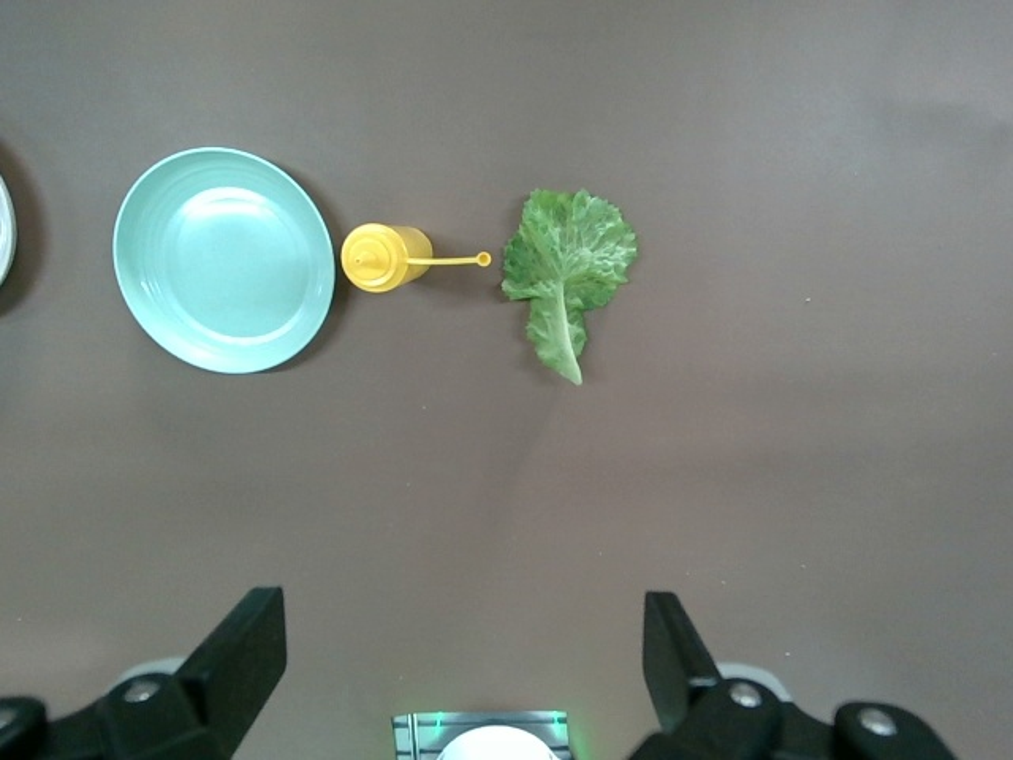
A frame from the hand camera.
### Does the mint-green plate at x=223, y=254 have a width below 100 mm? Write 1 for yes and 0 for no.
0

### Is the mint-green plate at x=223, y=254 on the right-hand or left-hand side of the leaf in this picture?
left

